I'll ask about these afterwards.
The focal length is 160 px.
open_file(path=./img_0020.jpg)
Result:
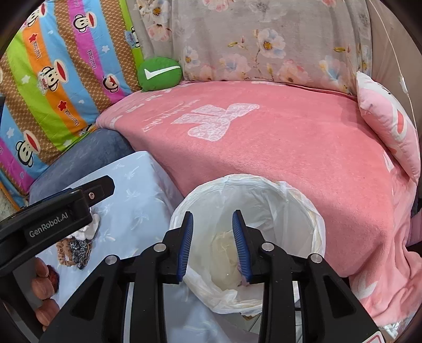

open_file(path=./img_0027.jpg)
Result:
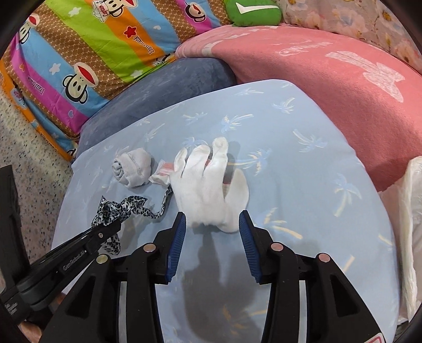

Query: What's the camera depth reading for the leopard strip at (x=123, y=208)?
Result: The depth is 0.158 meters.
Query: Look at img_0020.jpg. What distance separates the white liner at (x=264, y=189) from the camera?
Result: About 0.321 meters.
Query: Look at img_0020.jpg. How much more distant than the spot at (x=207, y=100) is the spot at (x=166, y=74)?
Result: Approximately 0.367 meters.
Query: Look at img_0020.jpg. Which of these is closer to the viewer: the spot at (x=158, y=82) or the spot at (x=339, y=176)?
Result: Looks like the spot at (x=339, y=176).
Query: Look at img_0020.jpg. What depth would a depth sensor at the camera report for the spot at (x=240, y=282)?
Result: Roughly 0.313 meters.
